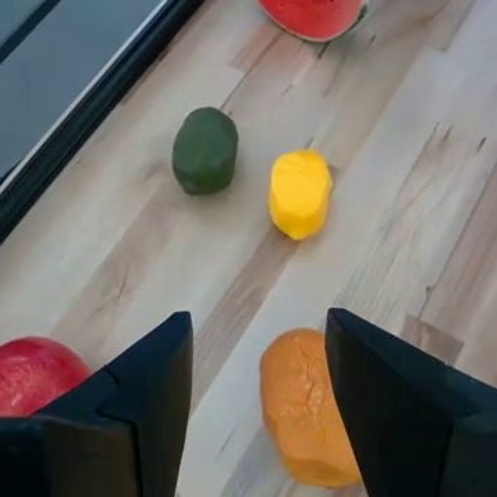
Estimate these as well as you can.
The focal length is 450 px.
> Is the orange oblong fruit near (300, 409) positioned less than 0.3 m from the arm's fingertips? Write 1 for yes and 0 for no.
1
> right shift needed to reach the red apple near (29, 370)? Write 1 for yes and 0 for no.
0
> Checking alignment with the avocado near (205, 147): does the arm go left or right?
Left.
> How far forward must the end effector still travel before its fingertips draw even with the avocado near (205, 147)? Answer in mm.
257 mm.
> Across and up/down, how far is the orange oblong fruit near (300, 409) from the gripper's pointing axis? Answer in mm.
Right 37 mm, down 114 mm.
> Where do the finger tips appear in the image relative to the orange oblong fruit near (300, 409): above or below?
Above.
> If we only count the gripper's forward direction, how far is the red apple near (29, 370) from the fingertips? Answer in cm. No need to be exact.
13 cm.
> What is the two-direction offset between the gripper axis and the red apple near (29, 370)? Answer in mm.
Left 125 mm, down 105 mm.
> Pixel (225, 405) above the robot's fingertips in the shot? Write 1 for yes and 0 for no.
0.
